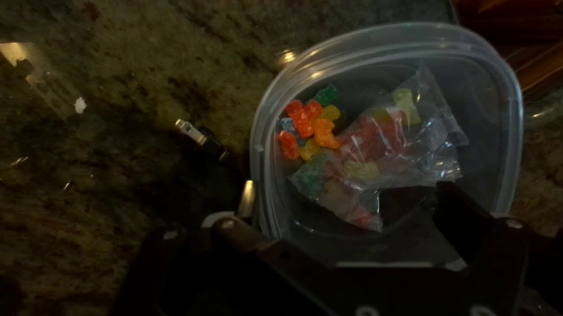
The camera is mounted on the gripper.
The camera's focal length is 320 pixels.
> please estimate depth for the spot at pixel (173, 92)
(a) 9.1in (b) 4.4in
(a) 9.1in
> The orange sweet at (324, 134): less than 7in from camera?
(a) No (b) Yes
(a) No
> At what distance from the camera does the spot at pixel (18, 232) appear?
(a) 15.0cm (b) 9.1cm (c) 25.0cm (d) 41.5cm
(c) 25.0cm
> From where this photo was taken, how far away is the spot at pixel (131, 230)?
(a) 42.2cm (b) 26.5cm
(b) 26.5cm
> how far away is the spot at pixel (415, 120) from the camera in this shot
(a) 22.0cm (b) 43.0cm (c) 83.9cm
(a) 22.0cm
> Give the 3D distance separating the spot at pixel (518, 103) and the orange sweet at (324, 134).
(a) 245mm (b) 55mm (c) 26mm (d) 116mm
(d) 116mm
